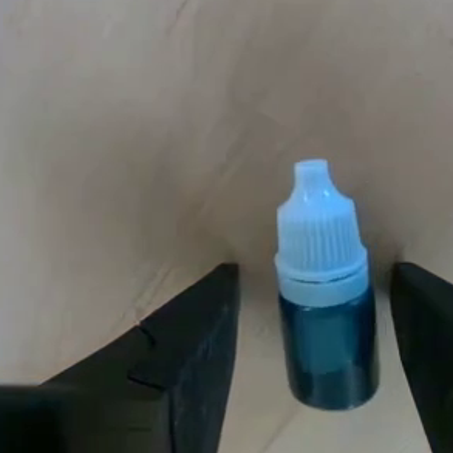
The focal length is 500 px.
Q1. From the image, estimate how long the blue-tipped bottle really is.
A1. Approx. 53mm.

Q2. How wide does the hand have to open to take the blue-tipped bottle?
A2. Approx. 19mm.

Q3. Find the distance between the blue-tipped bottle and the camera.
A3. Approx. 100mm.

